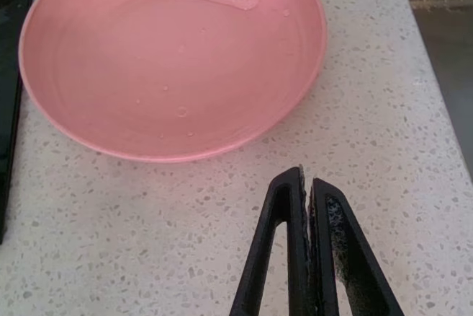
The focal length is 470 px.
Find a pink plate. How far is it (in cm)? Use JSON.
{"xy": [173, 40], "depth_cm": 35.0}
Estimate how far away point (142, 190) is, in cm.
29.2
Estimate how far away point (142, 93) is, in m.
0.326
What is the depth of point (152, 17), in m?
0.359
